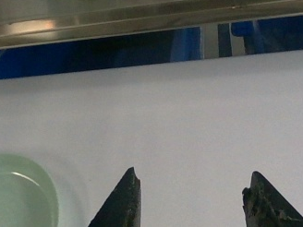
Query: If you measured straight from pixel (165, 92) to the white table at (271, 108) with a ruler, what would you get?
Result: Roughly 4.9 inches in a straight line.
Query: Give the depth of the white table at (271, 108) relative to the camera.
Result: Somewhere near 15.8 inches.
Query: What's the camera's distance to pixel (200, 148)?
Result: Pixel (200, 148) sits about 15.1 inches away.
